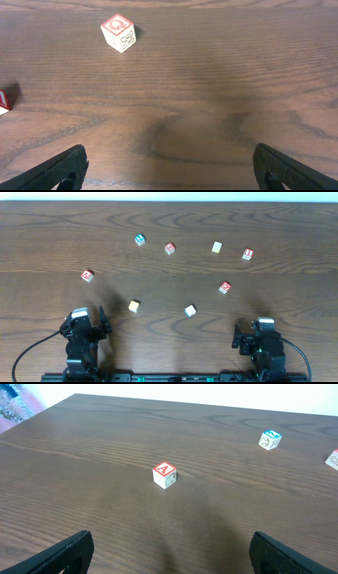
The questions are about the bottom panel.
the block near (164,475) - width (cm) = 4.6
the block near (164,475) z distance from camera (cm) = 28.1
